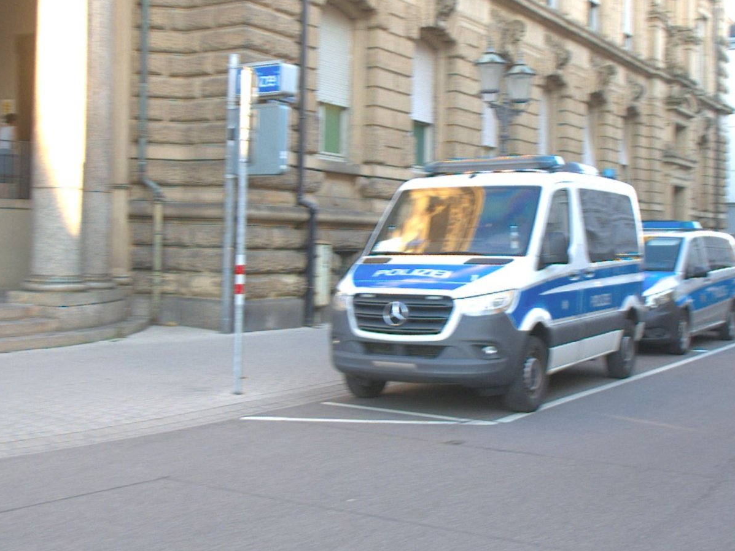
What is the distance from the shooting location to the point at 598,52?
3073cm

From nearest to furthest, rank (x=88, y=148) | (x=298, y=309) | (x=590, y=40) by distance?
(x=88, y=148) < (x=298, y=309) < (x=590, y=40)

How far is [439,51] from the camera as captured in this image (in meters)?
22.7

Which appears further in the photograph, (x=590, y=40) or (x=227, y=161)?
(x=590, y=40)

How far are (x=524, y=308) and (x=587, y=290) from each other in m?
1.72

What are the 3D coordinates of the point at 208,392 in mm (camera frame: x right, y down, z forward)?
(-1636, 1148, 10199)

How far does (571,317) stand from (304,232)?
26.3 feet

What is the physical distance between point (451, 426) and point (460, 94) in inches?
596

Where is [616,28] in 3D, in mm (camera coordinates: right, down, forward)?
(8051, -7620, 32166)

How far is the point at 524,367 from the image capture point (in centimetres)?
919

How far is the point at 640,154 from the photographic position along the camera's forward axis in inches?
1363

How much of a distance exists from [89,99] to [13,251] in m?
3.53

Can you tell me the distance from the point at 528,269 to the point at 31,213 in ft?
34.1

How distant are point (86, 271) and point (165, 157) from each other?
275 centimetres

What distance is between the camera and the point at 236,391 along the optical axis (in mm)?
10347

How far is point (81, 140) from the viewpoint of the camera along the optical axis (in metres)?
13.8

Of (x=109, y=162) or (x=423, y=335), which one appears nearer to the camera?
(x=423, y=335)

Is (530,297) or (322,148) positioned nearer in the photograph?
(530,297)

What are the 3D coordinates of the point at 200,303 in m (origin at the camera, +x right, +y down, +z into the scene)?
(-2.75, 0.44, 16.25)

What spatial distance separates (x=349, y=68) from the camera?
774 inches

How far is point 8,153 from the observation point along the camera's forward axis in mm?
18201

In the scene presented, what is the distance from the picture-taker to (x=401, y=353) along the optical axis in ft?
30.0

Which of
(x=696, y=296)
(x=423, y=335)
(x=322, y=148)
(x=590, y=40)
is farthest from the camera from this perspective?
(x=590, y=40)
